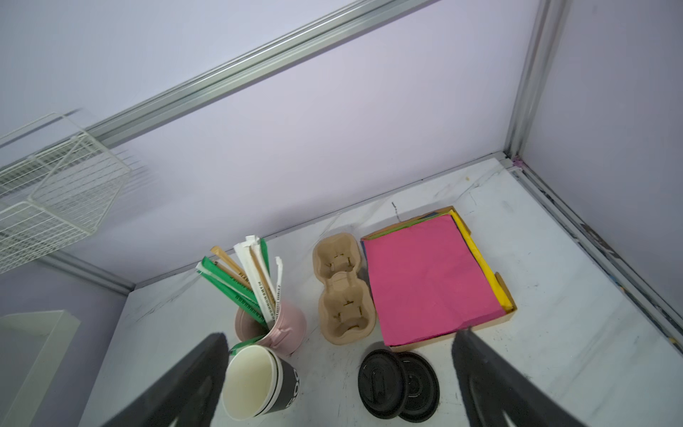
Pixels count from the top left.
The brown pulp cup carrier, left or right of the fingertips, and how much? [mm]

right 10 millimeters

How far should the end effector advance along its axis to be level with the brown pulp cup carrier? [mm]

297 millimeters

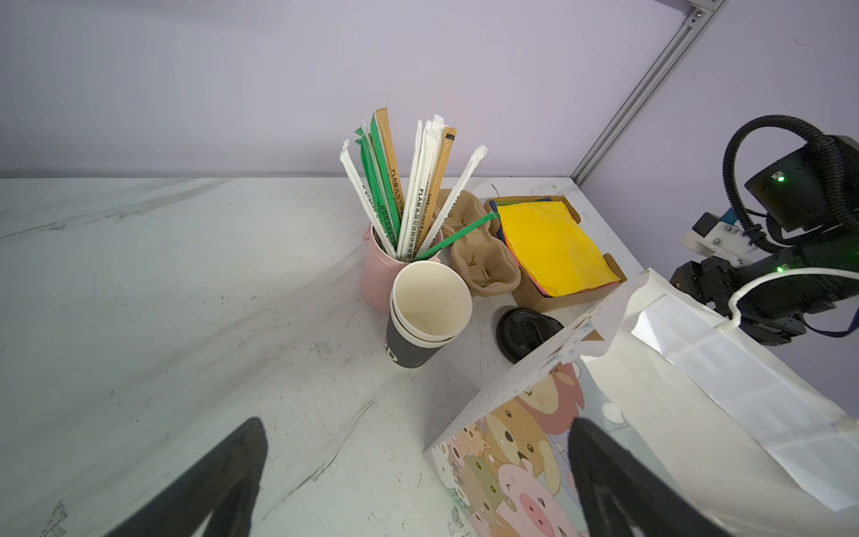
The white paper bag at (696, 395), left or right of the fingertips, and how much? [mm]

right 203 millimeters

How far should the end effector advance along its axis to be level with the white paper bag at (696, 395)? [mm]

95 millimeters

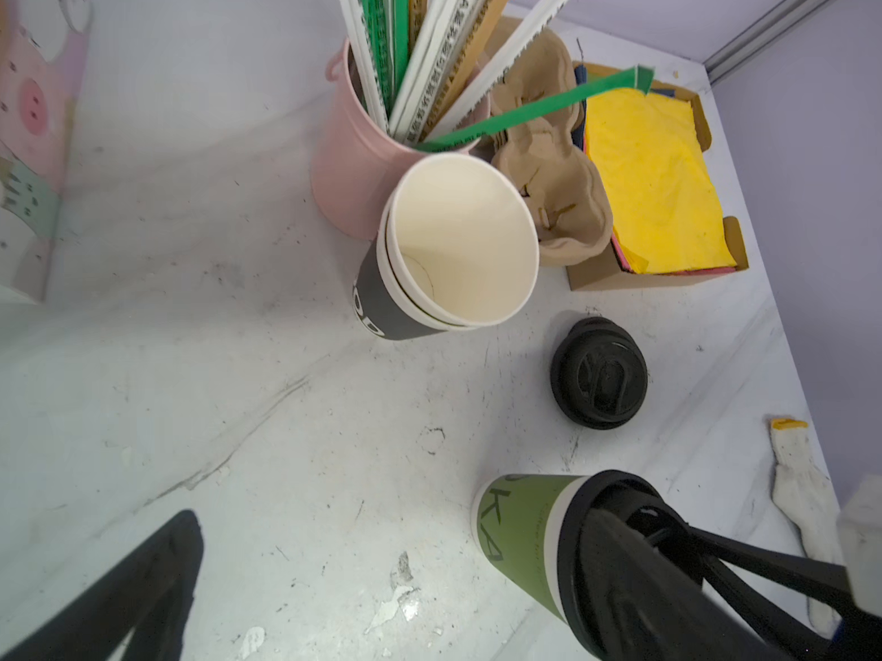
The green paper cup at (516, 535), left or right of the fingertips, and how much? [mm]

right 74 millimeters

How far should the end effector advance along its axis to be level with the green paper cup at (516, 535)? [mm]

93 millimeters

